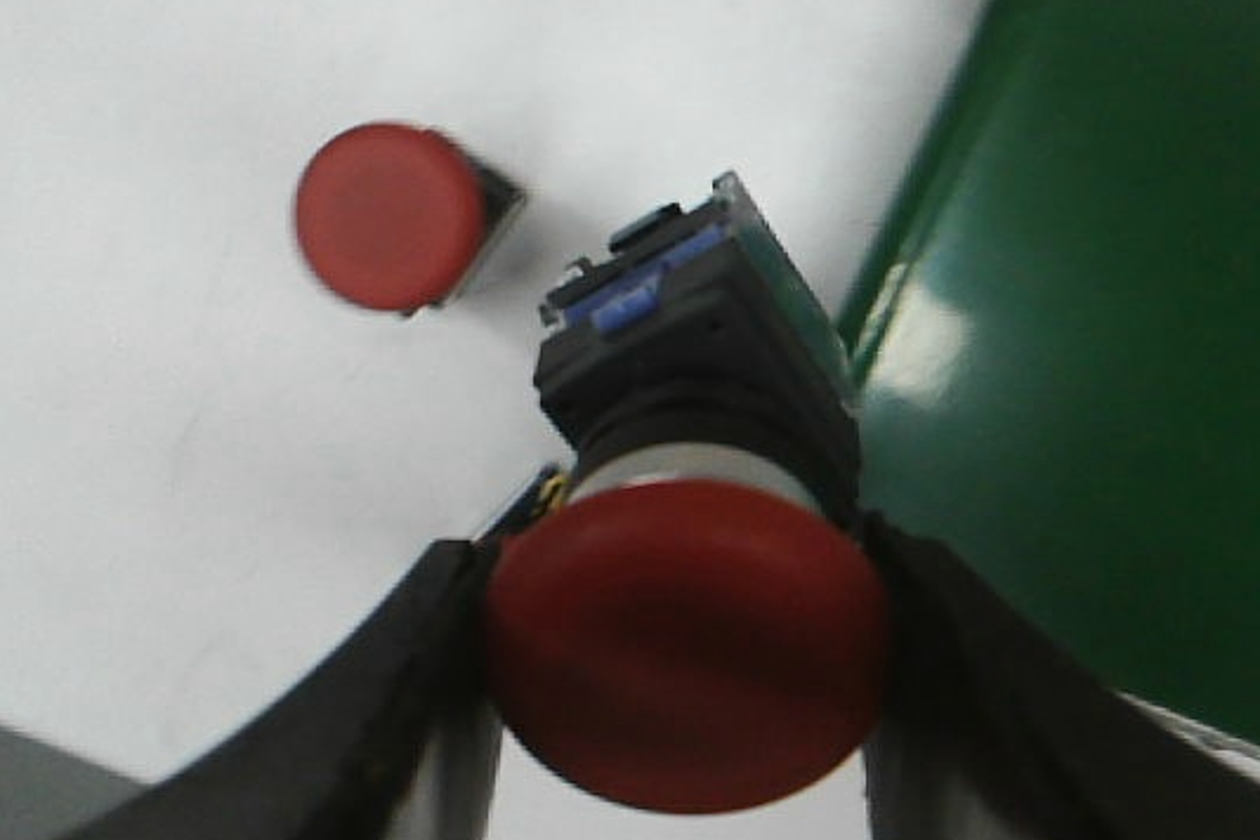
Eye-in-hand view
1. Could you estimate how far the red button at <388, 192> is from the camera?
That's 23.7 cm.
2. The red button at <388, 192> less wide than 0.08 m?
Yes
